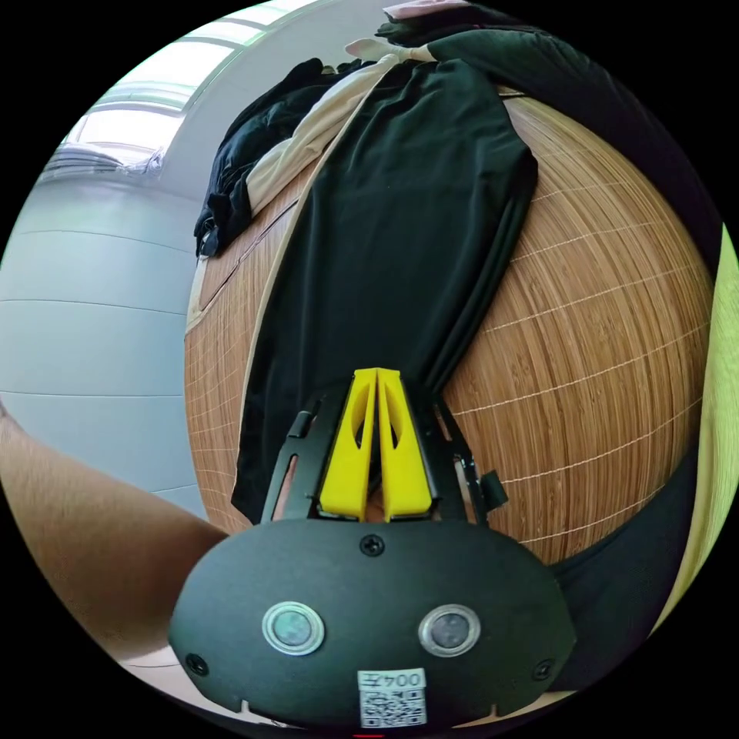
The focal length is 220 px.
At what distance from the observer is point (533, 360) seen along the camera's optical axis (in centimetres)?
18.6

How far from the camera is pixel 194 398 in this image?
72.8 centimetres

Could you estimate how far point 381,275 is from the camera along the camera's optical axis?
0.272 metres

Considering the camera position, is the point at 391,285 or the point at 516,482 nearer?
the point at 516,482

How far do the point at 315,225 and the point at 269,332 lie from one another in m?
0.214

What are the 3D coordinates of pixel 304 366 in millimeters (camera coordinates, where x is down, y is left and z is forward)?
(-13, 112, 336)

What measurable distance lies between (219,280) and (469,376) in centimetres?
89.7

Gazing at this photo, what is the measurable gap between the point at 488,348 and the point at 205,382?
0.894 m

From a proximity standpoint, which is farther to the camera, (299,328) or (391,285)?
(299,328)

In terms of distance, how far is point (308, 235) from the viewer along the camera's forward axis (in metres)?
0.339

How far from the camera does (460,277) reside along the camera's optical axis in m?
0.218

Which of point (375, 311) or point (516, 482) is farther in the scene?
point (375, 311)

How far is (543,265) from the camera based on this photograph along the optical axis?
0.175 meters

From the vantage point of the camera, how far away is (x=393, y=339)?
26.1 cm

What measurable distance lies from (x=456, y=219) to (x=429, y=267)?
0.077m

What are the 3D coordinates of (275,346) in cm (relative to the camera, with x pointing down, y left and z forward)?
(-5.3, 18.7, 38.1)

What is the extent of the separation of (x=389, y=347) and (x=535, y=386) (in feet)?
0.563

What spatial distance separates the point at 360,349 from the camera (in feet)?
0.938

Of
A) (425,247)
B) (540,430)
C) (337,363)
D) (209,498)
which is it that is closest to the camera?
(540,430)

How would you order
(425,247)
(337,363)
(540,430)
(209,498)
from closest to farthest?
(540,430) < (425,247) < (337,363) < (209,498)

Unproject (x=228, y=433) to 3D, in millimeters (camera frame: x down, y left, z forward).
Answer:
(177, 442, 555)

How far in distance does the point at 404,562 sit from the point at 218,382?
2.496 feet

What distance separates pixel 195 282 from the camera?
2.706ft
